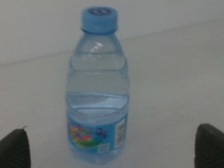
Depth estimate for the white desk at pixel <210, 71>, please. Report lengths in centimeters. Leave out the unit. 45.7
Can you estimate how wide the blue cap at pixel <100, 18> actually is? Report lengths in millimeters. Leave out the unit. 29
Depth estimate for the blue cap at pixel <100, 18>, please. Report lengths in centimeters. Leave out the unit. 21.0
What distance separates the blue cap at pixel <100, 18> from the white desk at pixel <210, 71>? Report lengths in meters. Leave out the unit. 0.307
